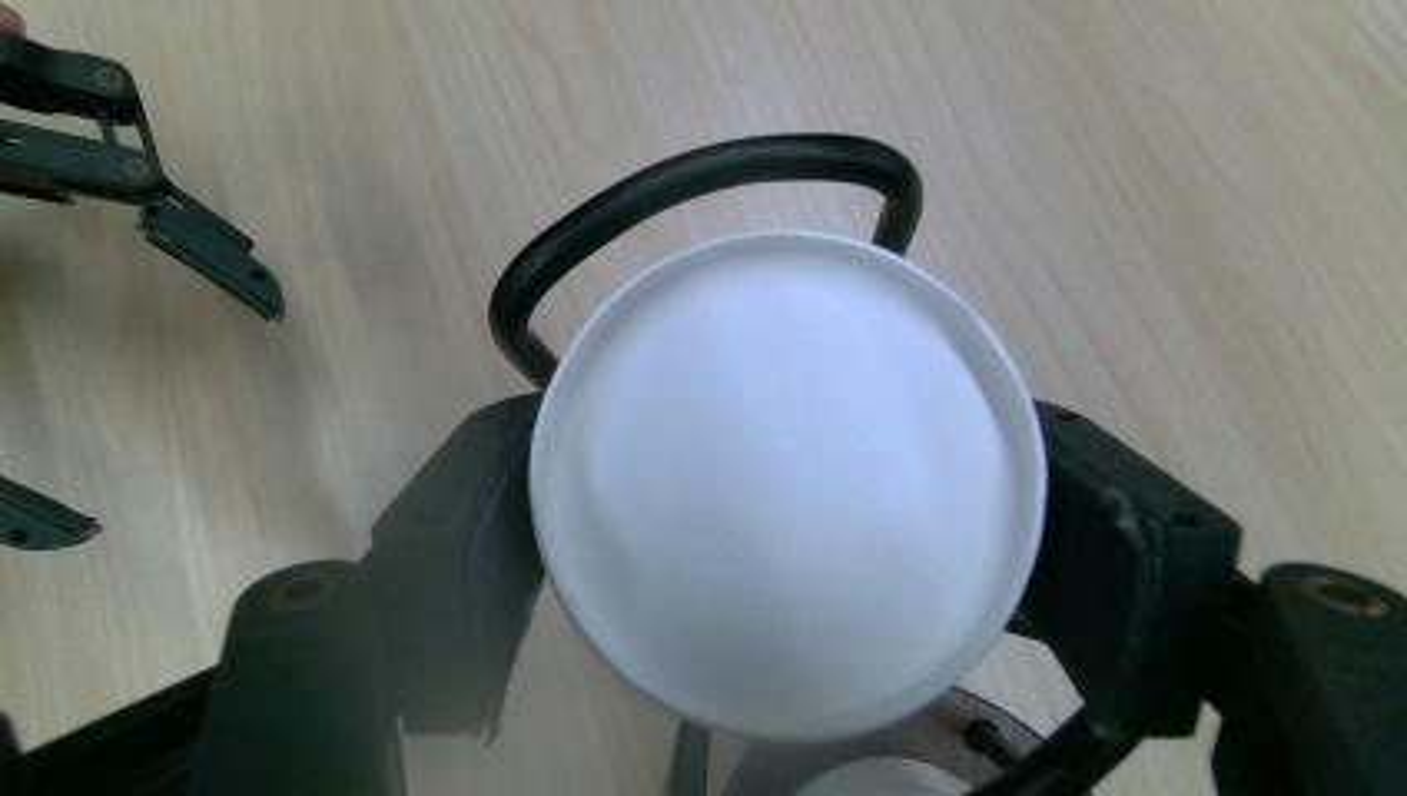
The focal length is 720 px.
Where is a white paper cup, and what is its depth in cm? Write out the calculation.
Pixel: (788, 475)
Endpoints: (532, 485), (1043, 485)
Apparent size = 1043 − 532 = 511 px
Physical size ≈ 5.4 cm
Distance from the camera = focal length × physical size ÷ apparent size = 720 × 5.4 ÷ 511 = 7.6 cm
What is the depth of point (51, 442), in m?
0.236
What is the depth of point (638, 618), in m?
0.074
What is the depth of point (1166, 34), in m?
0.239
